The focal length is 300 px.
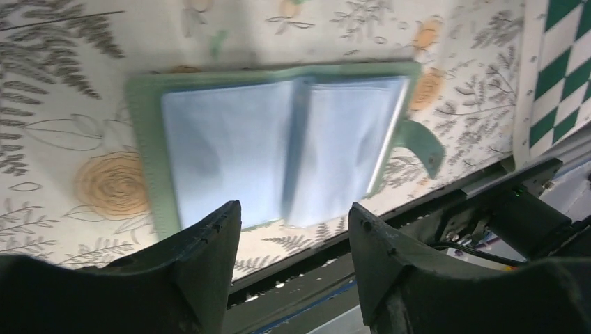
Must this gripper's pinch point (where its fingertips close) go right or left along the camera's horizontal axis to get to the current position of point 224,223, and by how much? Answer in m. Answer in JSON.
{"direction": "left", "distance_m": 0.025}

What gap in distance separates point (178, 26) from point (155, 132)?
0.045 m

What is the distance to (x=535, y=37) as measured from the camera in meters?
0.220

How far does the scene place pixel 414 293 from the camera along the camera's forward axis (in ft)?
0.213

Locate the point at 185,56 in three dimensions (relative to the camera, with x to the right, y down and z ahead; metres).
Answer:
(-0.046, -0.047, 0.123)

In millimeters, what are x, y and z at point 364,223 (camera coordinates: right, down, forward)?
(26, 20, 114)

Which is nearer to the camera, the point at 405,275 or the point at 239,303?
the point at 405,275

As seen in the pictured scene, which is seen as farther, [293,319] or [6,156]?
[293,319]

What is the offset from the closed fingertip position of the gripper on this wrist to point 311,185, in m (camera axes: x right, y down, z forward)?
(0.011, -0.009, 0.033)

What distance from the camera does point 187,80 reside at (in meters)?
0.126

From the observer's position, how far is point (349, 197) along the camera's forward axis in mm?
210

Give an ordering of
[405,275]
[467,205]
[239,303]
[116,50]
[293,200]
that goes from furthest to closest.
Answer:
[467,205], [239,303], [293,200], [116,50], [405,275]

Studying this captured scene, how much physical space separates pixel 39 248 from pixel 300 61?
0.155 metres

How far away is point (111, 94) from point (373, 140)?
14.1 centimetres

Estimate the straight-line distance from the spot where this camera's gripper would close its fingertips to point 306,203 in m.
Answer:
0.041

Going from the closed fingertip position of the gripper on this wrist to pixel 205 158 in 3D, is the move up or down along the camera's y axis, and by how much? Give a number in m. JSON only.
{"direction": "up", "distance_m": 0.025}

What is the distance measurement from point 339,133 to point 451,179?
18.0 centimetres

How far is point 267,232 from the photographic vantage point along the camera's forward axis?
211 millimetres

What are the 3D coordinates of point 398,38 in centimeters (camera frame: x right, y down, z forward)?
(5.7, -7.4, 16.6)

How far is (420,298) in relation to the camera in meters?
0.062

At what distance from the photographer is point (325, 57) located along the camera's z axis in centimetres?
15.2

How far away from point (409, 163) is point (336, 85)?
0.395 feet

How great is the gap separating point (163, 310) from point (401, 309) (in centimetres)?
5.5

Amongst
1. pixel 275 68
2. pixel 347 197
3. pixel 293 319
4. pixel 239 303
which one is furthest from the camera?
pixel 293 319

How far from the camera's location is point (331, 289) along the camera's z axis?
1.015ft

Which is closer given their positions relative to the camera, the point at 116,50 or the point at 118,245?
the point at 116,50

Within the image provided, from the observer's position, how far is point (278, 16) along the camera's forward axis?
0.130m
